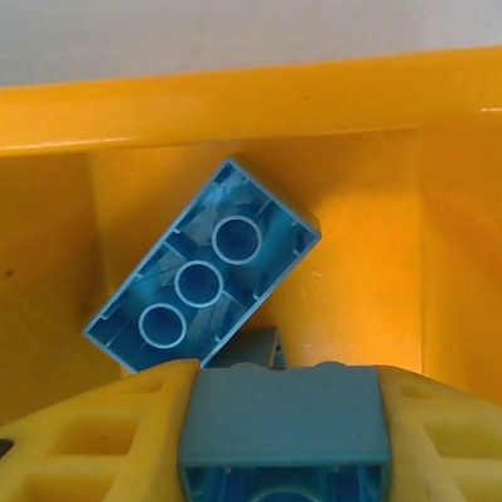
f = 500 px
<question>From end to end, how long is the longer light blue lego?</question>
<answer>2.3 inches.</answer>
<question>Quick check: width of the longer light blue lego?</question>
<answer>1.1 inches.</answer>
<question>Which is closest to the camera between the longer light blue lego and the yellow container?</question>
<answer>The yellow container.</answer>
